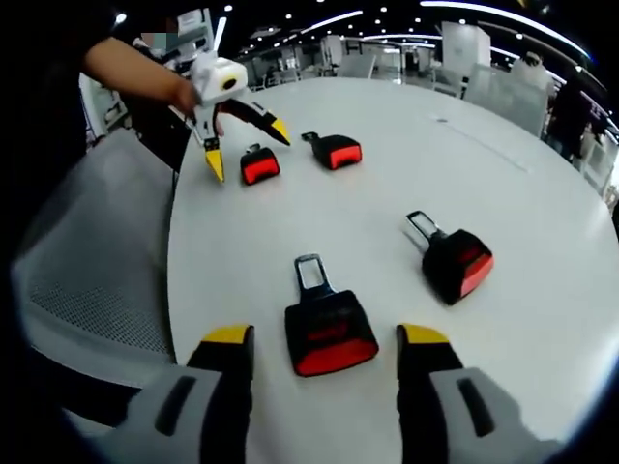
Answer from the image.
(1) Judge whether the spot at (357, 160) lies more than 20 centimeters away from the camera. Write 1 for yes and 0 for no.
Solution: 1
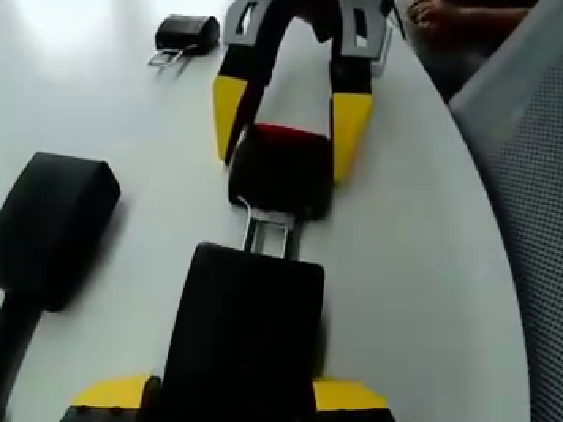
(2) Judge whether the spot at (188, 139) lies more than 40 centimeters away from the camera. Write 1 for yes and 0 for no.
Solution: 0
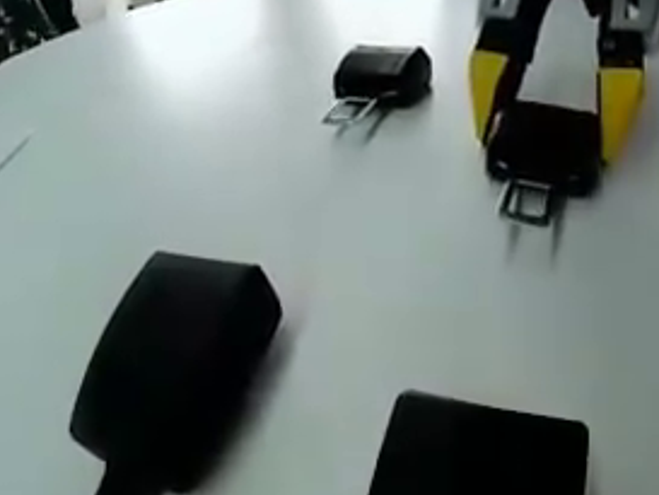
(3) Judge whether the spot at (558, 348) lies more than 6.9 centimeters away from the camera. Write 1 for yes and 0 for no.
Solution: 1
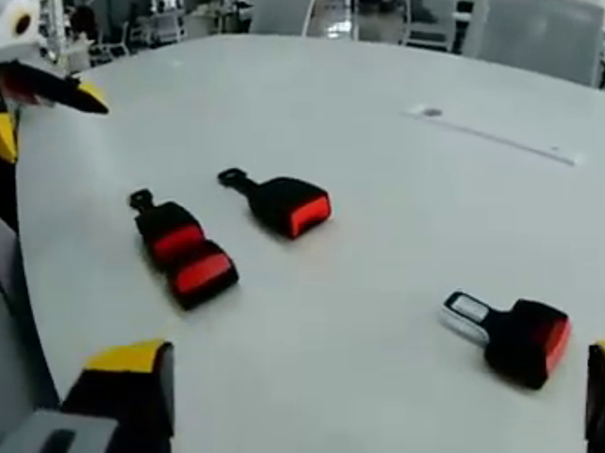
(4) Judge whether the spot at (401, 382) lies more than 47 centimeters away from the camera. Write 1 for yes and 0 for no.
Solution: 0
